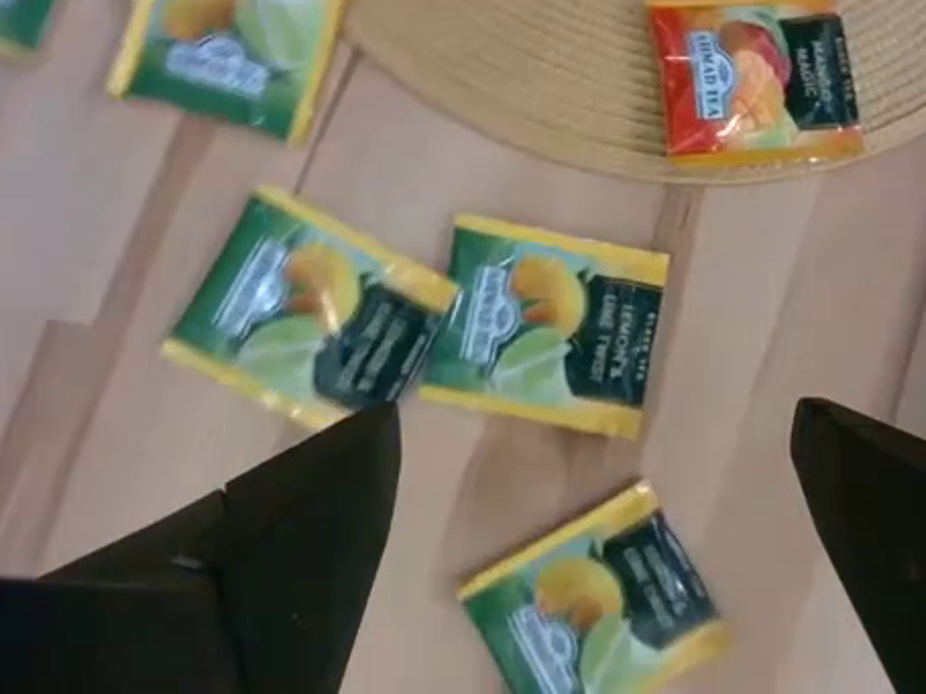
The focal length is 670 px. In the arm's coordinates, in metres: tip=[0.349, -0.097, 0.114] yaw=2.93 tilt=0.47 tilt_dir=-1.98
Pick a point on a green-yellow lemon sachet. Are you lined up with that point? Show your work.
Green-yellow lemon sachet: at (591, 611)
Going straight down, the gripper lands at: (546, 414)
Error right in the picture ≈ 0.016 m
Error up in the picture ≈ -0.067 m
Picture right, in the arm's axes = (cos(yaw), sin(yaw)) = (cos(2.93), sin(2.93)) = (-0.978, 0.210)
Picture up, in the arm's axes = (-sin(yaw), cos(yaw)) = (-0.210, -0.978)
Move = error right × picture right + error up × picture up = 0.016 × (-0.978, 0.210) + (-0.067) × (-0.210, -0.978) = (-0.002, 0.069) m
New position = tip + move = (0.349, -0.097) + (-0.002, 0.069) = (0.347, -0.028) m
Distance to move = √((-0.002)² + 0.069²) = 0.069 m
Lined up (within 0.02 m)? 0.069 ≥ 0.02, so no
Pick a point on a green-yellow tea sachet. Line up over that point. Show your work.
Green-yellow tea sachet: at (312, 320)
Going straight down, the gripper lands at: (546, 414)
Error right in the picture ≈ -0.079 m
Error up in the picture ≈ 0.031 m
Picture right, in the arm's axes = (cos(yaw), sin(yaw)) = (cos(2.93), sin(2.93)) = (-0.978, 0.210)
Picture up, in the arm's axes = (-sin(yaw), cos(yaw)) = (-0.210, -0.978)
Move = error right × picture right + error up × picture up = -0.079 × (-0.978, 0.210) + 0.031 × (-0.210, -0.978) = (0.071, -0.047) m
New position = tip + move = (0.349, -0.097) + (0.071, -0.047) = (0.420, -0.144) m
Distance to move = √(0.071² + (-0.047)²) = 0.085 m
Lined up before moving (within 0.02 m)? 0.085 ≥ 0.02, so no
